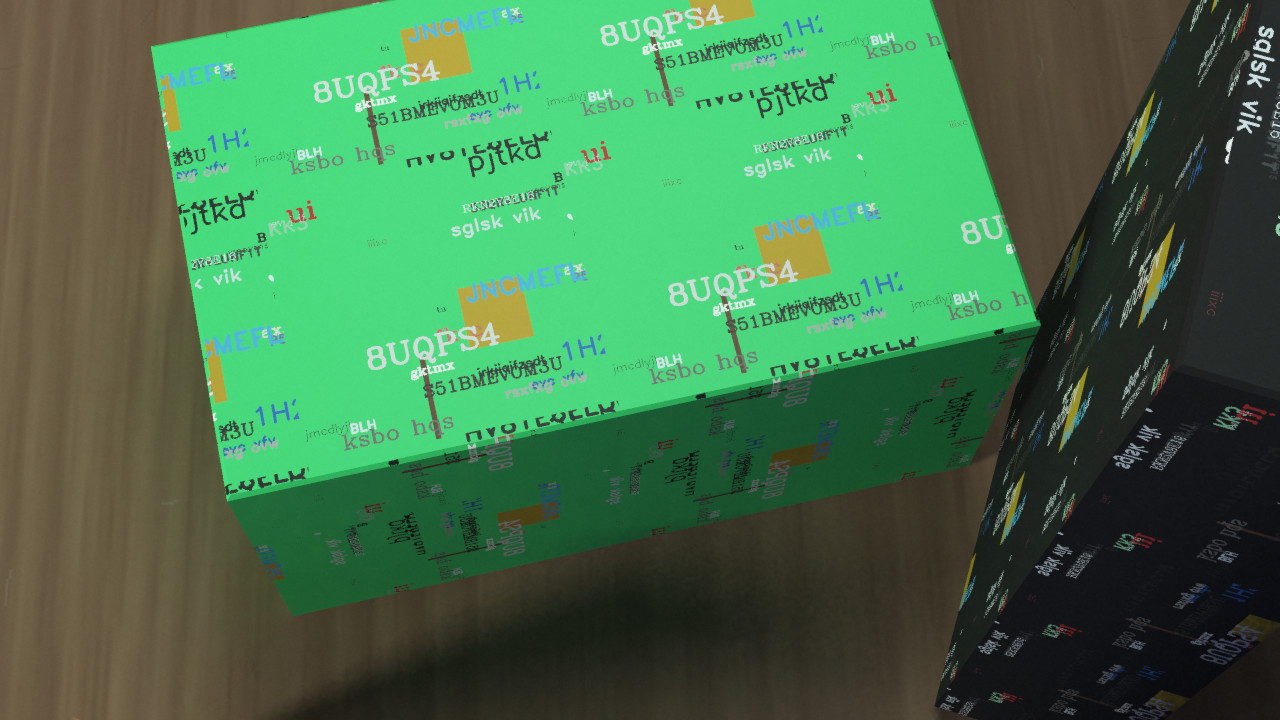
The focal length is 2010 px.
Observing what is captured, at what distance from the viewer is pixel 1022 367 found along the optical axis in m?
0.452

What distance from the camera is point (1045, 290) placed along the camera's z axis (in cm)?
46.5

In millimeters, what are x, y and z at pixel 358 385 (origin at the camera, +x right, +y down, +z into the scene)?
(-51, 5, 365)

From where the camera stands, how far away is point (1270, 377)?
24.5 cm

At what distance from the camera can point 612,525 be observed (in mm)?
426

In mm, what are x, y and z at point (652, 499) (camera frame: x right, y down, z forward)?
(3, 29, 416)

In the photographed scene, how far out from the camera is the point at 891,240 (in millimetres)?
378

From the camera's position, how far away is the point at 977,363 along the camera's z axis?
0.384 metres

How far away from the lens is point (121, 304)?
1.509 ft

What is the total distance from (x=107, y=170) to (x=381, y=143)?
117 mm

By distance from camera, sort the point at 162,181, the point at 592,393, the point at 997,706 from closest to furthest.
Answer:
1. the point at 592,393
2. the point at 997,706
3. the point at 162,181

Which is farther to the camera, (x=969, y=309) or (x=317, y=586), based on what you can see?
(x=317, y=586)

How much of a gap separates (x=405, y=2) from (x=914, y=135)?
103 mm

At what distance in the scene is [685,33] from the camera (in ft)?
1.292

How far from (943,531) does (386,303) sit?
0.143 metres

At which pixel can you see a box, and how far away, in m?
(579,273), 0.374 m

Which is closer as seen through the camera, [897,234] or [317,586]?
[897,234]

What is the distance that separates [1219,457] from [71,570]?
0.265m
